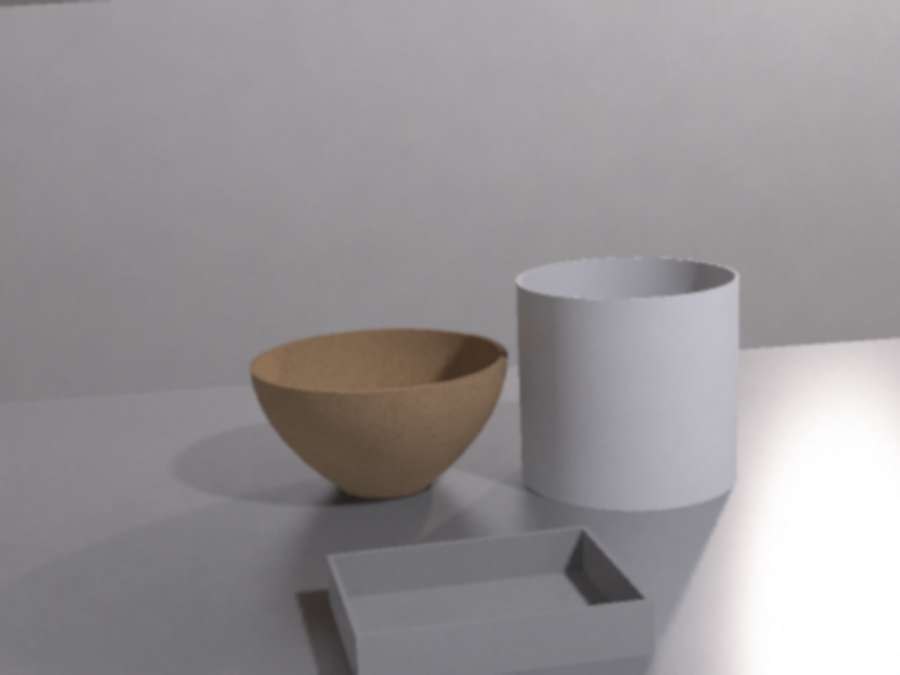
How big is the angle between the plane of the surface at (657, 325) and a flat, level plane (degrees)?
90°
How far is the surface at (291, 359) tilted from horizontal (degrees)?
81°
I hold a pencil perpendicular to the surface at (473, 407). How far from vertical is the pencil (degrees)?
71°
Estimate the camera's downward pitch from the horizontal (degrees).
13°
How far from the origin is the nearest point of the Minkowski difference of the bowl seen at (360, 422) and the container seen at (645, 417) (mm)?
4 millimeters
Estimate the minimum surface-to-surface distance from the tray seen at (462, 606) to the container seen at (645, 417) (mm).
60 millimeters
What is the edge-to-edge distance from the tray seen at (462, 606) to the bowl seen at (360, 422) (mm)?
65 millimeters
